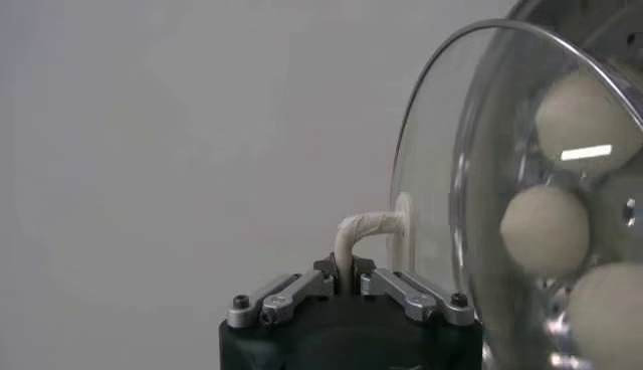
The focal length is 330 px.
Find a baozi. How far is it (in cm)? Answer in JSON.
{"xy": [543, 230], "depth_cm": 26.3}
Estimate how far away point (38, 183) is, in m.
0.518
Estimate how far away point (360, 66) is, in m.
0.555
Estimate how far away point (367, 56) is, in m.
0.556
